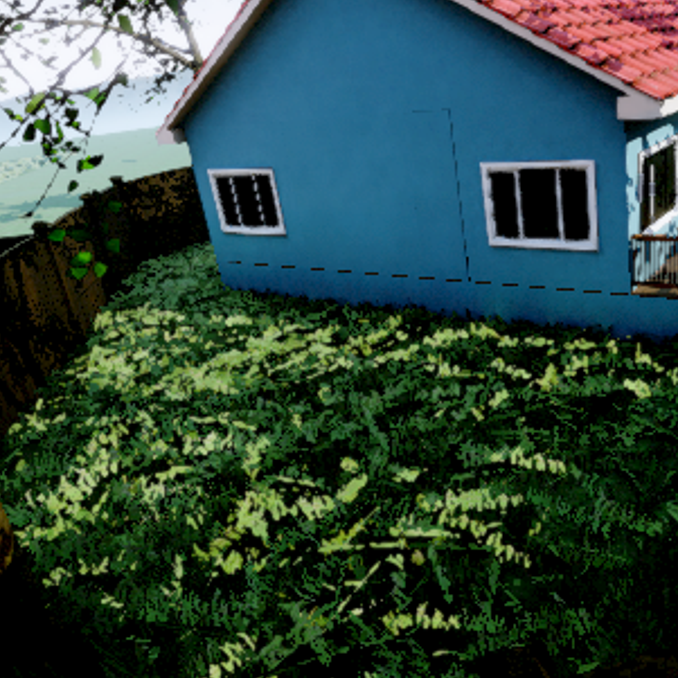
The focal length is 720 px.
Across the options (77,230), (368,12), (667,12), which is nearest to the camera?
(77,230)

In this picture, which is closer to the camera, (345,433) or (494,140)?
(345,433)

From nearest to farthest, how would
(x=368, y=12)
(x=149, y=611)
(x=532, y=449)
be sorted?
(x=149, y=611) → (x=532, y=449) → (x=368, y=12)

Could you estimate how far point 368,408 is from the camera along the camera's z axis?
10314 millimetres

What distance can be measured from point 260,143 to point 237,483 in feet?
27.0

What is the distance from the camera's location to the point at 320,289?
15503 millimetres

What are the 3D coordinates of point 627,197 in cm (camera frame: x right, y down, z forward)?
(432, -213, 1024)

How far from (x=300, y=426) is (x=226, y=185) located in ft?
25.6

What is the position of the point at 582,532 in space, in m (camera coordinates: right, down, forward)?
(2.45, 1.96, 6.97)

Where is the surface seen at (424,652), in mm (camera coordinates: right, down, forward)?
(783, 2802, 6422)

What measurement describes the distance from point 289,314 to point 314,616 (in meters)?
8.82

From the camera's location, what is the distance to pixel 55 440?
11440 mm

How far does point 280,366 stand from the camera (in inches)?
490

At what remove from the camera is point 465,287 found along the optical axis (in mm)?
12912

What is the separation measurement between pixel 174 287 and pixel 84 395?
6734 mm

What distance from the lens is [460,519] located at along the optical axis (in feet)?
24.7

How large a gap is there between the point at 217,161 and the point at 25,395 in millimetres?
6305

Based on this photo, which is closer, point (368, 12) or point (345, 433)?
point (345, 433)

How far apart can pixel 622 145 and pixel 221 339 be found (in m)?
8.43

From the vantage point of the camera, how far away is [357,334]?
13346mm

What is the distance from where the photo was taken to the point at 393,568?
23.8 feet

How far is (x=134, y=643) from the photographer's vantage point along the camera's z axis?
7359 millimetres

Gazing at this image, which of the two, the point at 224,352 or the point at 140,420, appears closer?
the point at 140,420
